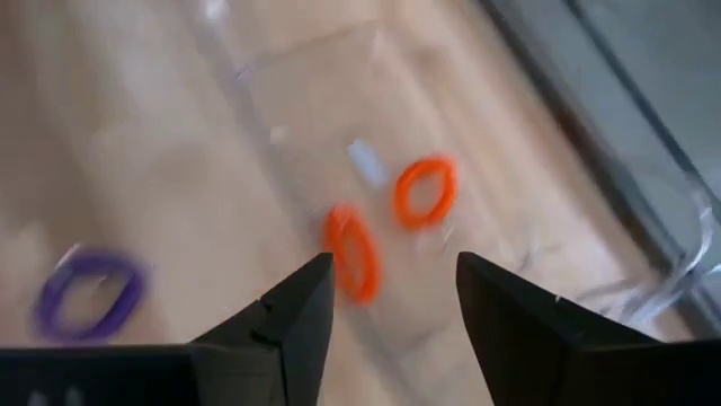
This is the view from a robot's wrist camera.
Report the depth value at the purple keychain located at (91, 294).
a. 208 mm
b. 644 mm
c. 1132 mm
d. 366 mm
a.
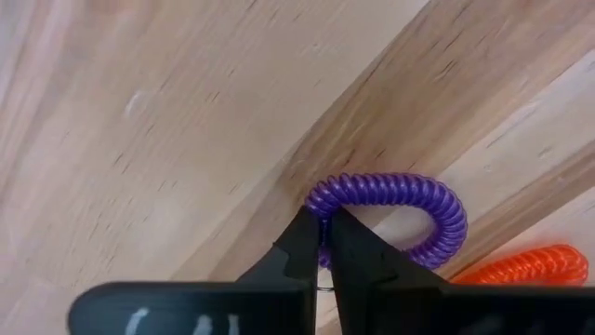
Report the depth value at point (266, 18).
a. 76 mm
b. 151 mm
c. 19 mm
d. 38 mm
a.
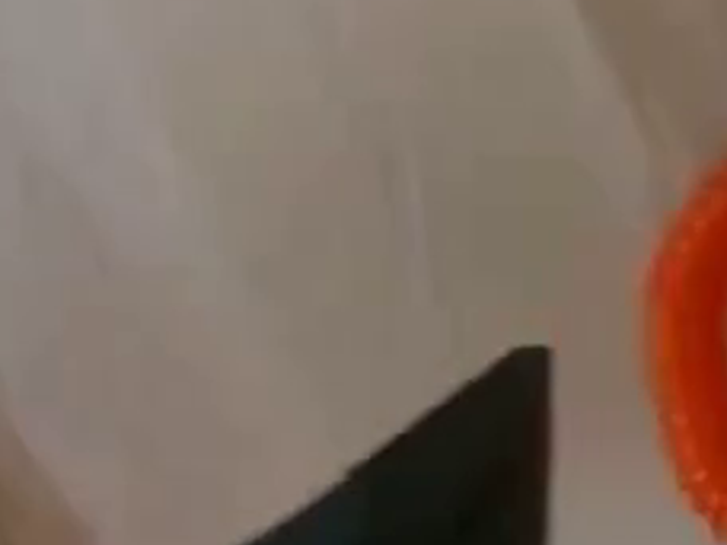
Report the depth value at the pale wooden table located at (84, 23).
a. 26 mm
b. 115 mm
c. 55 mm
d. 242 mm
b.
